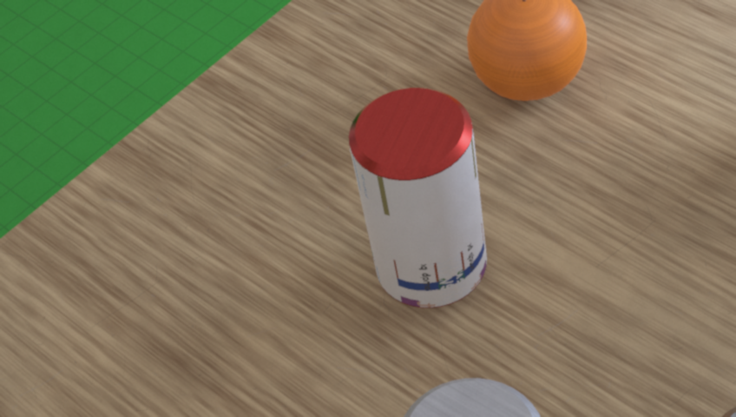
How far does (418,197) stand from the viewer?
699 mm

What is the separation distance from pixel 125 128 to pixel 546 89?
4.135 ft

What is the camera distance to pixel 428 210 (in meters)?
0.708

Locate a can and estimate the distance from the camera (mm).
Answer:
(420,195), 698 mm

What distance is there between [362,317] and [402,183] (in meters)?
0.120

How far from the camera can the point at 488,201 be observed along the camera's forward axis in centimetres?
82.5

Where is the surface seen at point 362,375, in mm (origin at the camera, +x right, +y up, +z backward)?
(-3, -94, -756)

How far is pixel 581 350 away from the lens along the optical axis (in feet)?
2.452

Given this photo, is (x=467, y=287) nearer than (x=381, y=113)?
No

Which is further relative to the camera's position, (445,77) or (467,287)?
(445,77)

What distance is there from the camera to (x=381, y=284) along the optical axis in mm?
788

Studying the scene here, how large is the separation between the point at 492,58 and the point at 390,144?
6.33 inches

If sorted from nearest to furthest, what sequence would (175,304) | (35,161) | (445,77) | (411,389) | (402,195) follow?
(402,195)
(411,389)
(175,304)
(445,77)
(35,161)

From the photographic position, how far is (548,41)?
0.823 metres

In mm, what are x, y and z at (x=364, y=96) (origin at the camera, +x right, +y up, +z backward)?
(-2, 75, -898)

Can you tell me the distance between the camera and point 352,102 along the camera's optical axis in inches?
35.27

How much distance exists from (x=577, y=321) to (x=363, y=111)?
0.173m

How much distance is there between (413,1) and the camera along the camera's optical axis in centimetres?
95.2
